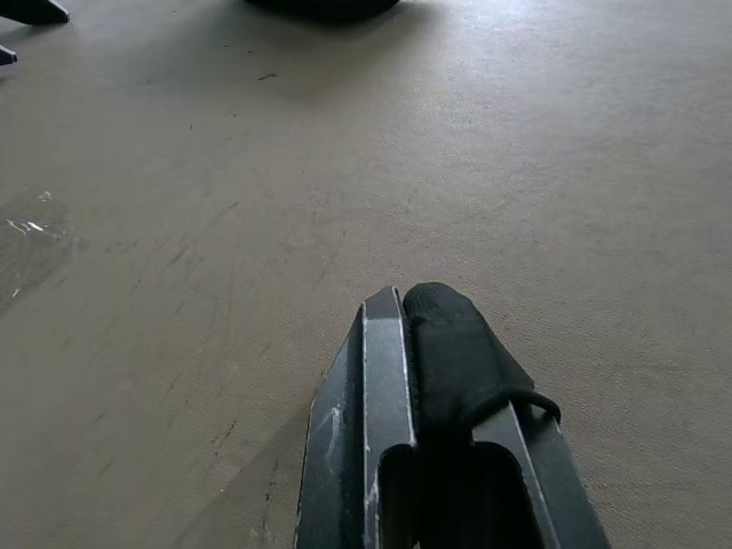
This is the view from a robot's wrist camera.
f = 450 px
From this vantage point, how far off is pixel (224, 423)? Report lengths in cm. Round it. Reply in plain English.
Along the camera's viewing axis, pixel (224, 423) is 11 cm out.

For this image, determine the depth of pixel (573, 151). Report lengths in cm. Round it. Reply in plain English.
The range from the camera to pixel (573, 151) is 16 cm.

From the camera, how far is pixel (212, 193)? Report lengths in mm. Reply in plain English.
Looking through the camera, pixel (212, 193) is about 166 mm away.

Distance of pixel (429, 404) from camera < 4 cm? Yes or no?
No

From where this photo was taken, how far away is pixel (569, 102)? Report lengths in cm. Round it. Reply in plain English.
Pixel (569, 102) lies at roughly 17 cm from the camera.

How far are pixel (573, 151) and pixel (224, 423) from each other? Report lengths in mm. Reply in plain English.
The estimated distance from pixel (224, 423) to pixel (573, 151) is 140 mm.

